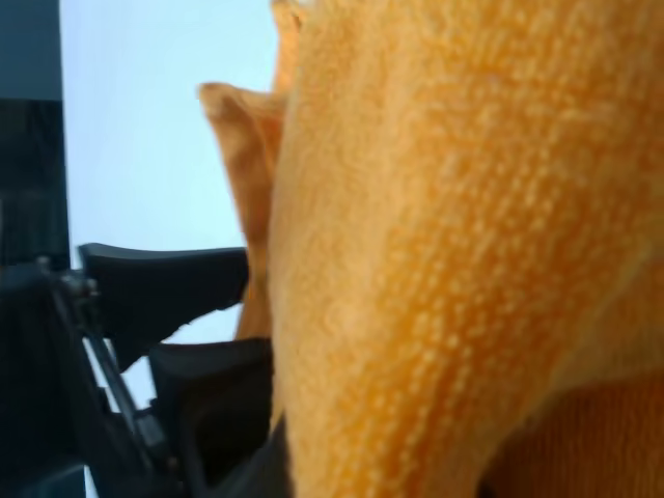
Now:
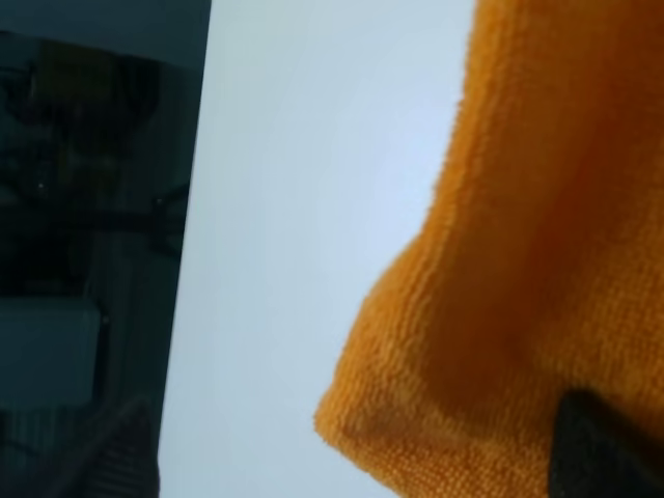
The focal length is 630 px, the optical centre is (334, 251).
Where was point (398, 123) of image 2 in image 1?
[194, 192]
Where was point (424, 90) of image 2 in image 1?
[203, 168]
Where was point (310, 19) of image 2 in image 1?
[129, 104]
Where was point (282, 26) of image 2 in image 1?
[113, 107]
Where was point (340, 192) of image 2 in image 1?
[170, 244]
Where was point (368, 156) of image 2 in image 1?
[181, 216]
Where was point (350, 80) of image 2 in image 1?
[161, 155]
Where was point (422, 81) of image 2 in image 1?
[201, 161]
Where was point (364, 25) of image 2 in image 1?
[162, 113]
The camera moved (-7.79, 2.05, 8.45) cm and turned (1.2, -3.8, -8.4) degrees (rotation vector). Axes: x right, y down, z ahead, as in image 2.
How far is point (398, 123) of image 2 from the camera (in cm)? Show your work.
Match in image 1: (194, 192)
Lens distortion: small
Without the rotation = (194, 192) rotated by (-1.2, 3.8, 8.4) degrees = (246, 189)
Shift in x = 246 - 398 = -152 px
Pixels from centre = 246 - 334 = -88 px
Depth = (focal length * move right - pixels from centre * move ahead) / shift = (630 * (-7.79) - (-88) * 8.45) / (-152) = (-4907.7 - (-743.6)) / (-152) = -4164.1 / (-152) = 27.4 cm
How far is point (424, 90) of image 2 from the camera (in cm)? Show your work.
Match in image 1: (203, 168)
Lens distortion: small
Without the rotation = (203, 168) rotated by (-1.2, 3.8, 8.4) degrees = (259, 167)
Shift in x = 259 - 424 = -165 px
Pixels from centre = 259 - 334 = -75 px
Depth = (focal length * move right - pixels from centre * move ahead) / shift = (630 * (-7.79) - (-75) * 8.45) / (-165) = (-4907.7 - (-633.75)) / (-165) = -4273.95 / (-165) = 25.9 cm
